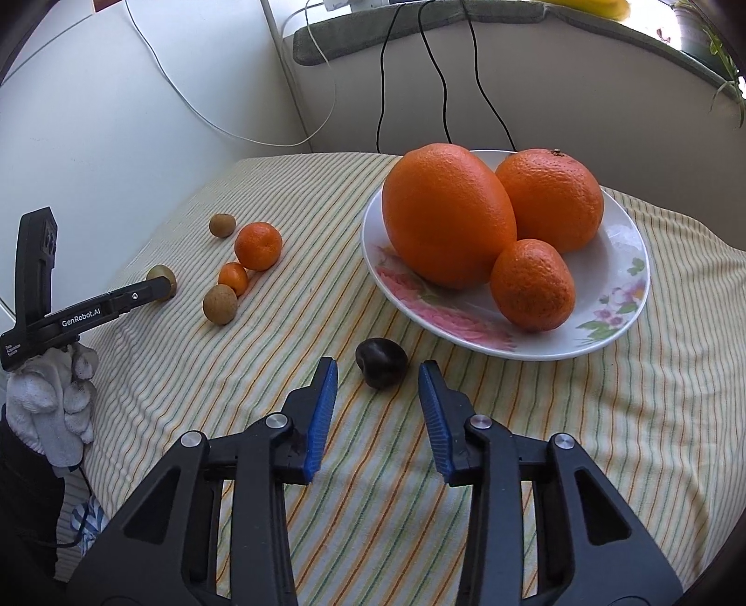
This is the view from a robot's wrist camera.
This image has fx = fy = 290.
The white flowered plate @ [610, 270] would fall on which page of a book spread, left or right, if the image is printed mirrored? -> Left.
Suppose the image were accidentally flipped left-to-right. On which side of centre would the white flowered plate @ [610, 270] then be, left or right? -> Left.
